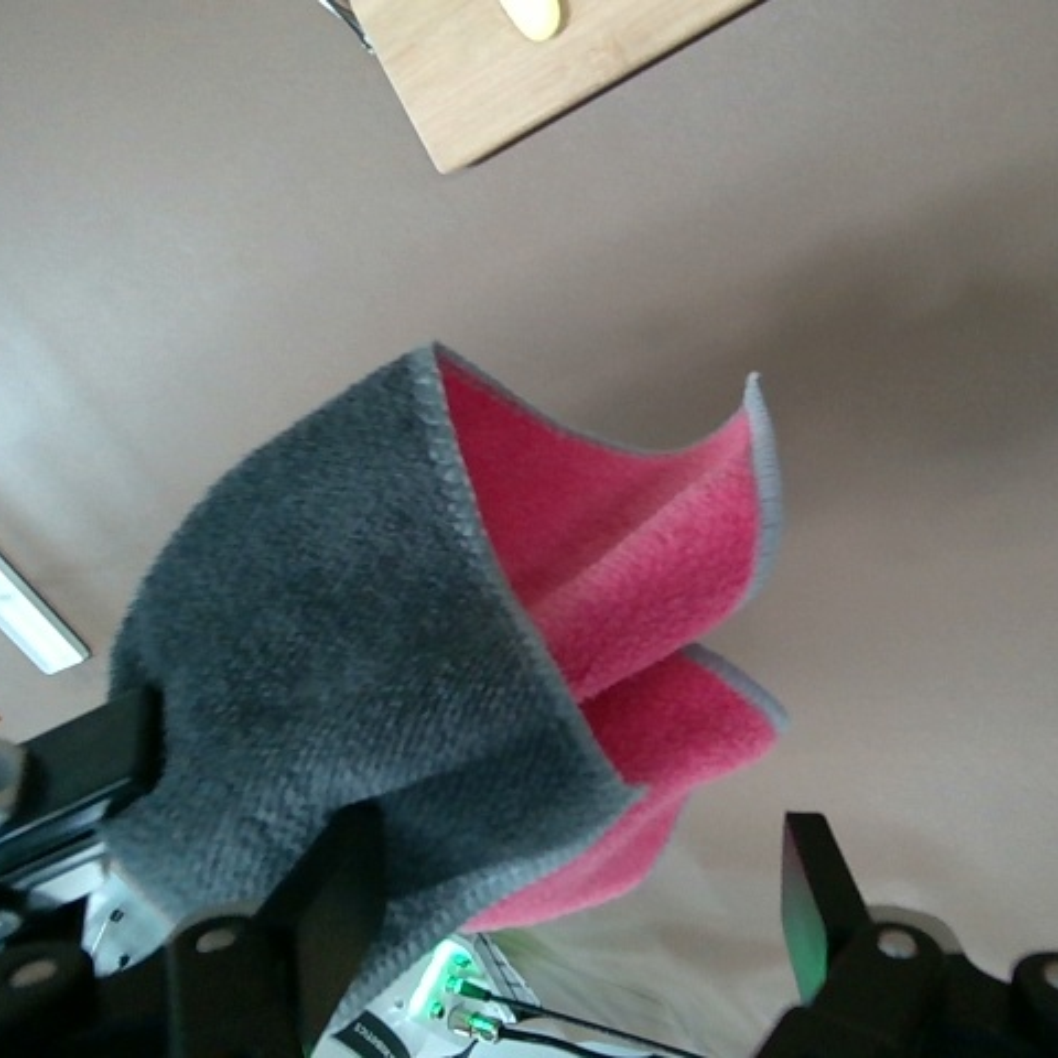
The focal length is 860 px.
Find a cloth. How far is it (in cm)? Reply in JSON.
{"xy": [311, 596], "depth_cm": 16.2}
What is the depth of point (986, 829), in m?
0.53
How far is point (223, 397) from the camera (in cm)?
58.6
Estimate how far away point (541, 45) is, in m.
0.37
